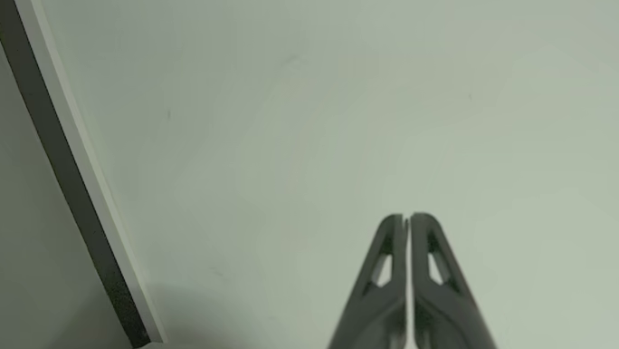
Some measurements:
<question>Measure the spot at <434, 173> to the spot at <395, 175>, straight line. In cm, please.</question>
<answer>5.9 cm</answer>
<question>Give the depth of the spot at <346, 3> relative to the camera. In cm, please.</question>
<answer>54.5 cm</answer>
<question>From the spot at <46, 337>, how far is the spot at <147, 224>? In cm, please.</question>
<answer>21.3 cm</answer>
